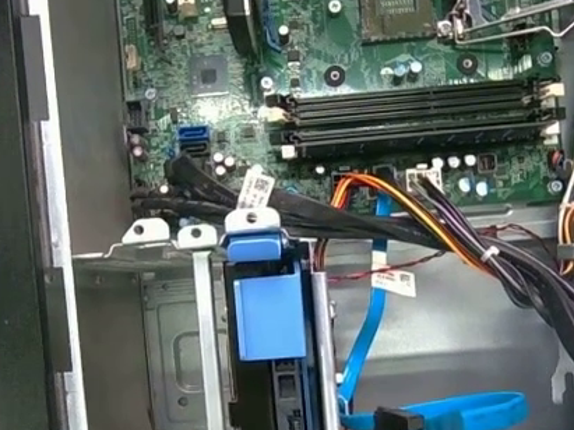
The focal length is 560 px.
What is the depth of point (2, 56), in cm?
16.1
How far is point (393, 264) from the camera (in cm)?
27.8
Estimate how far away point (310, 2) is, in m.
0.32
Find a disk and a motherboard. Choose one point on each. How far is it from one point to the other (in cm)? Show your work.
Disk: pixel (261, 313), depth ≈ 17.7 cm
Motherboard: pixel (401, 36), depth ≈ 31.3 cm
Offset in the image plane ≈ 16.9 cm
Depth offset = 31.3 − 17.7 = 13.6 cm
Distance = √(offset in the image plane² + depth offset²) = √(16.9² + 13.6²) = 21.7 cm
